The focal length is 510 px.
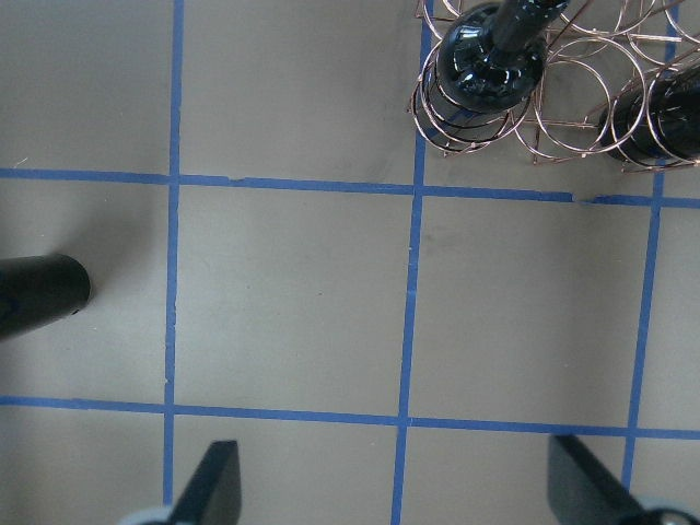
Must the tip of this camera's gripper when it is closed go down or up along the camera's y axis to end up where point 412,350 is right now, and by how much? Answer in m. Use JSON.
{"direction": "down", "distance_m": 0.034}

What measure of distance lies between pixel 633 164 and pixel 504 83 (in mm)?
240

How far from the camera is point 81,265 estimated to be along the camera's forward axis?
20.37 inches

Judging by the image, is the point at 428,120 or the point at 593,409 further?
the point at 593,409

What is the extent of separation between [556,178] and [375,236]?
0.19m

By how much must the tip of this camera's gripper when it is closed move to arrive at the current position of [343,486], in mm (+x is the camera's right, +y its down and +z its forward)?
(-24, 181, 376)

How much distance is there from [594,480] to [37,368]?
1.873ft

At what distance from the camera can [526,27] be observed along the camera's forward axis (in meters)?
0.27

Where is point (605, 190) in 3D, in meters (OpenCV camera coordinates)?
(0.248, -0.068, 0.502)

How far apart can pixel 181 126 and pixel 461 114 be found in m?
0.28

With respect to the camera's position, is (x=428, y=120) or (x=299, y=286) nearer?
(x=428, y=120)

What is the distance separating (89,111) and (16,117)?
7.4 cm

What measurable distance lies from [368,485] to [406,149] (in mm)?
352

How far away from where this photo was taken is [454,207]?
50.6 cm

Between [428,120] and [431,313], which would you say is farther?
[431,313]

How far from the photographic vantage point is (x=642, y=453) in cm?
52.8

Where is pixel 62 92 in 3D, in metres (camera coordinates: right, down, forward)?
(-0.292, -0.166, 0.500)

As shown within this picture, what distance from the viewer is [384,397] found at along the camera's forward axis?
526 millimetres

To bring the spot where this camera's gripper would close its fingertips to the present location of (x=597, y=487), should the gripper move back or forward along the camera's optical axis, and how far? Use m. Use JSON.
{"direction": "back", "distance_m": 0.044}

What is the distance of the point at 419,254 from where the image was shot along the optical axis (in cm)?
51.1

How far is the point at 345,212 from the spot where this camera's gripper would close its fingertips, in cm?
36.5

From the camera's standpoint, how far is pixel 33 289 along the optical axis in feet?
1.41

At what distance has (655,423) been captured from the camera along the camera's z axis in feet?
1.72

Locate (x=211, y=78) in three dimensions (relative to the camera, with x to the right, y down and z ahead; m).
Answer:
(-0.143, -0.178, 0.497)

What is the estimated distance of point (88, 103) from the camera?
50.1cm
